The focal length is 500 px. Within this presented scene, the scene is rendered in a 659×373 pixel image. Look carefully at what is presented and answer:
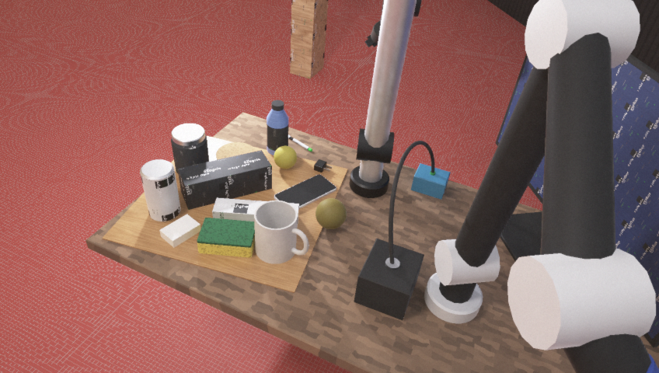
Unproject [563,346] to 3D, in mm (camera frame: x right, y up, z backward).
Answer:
(193, -132, -409)

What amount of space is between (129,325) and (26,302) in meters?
0.352

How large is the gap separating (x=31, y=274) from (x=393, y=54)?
1454 mm

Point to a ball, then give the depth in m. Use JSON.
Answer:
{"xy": [331, 214], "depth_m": 1.031}

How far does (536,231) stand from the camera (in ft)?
3.629

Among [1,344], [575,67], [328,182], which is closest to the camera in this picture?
[575,67]

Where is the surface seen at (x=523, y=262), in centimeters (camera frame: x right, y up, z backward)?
(17.1, -6.7, -43.6)

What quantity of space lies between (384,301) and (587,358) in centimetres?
50.0

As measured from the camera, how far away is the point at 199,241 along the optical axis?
97.3 cm

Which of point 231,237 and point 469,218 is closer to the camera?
point 469,218

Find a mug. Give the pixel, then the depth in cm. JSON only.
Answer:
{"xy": [277, 239], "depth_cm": 94.5}

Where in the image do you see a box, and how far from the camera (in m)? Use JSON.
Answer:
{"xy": [224, 179], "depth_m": 1.083}

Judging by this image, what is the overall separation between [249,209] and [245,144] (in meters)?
0.286

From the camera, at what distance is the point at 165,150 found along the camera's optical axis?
224.6cm

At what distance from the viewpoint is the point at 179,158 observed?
1.133 meters

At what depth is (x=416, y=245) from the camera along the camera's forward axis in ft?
3.477

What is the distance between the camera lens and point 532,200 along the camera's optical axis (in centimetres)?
215.9

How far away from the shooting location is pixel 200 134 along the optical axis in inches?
44.26

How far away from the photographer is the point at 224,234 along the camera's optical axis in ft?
3.254

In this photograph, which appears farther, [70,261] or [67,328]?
[70,261]
